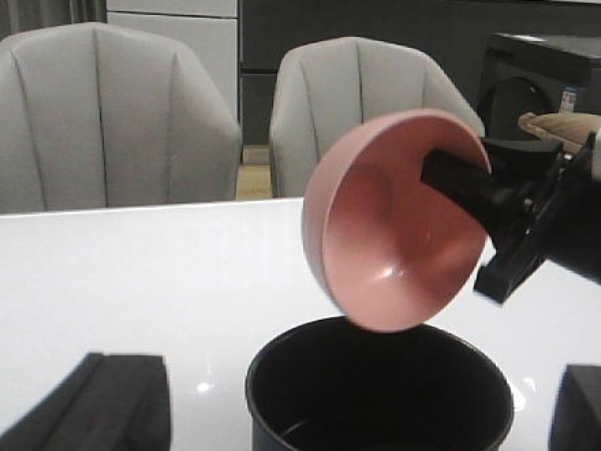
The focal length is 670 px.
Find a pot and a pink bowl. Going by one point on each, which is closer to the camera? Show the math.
Pot: at (381, 427), depth ≈ 51.5 cm
Pink bowl: at (391, 249), depth ≈ 44.4 cm
Compare the depths: 44.4 < 51.5
Closer to the camera: pink bowl
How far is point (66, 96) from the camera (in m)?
1.239
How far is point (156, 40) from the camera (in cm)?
130.2
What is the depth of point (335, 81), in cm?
140.1
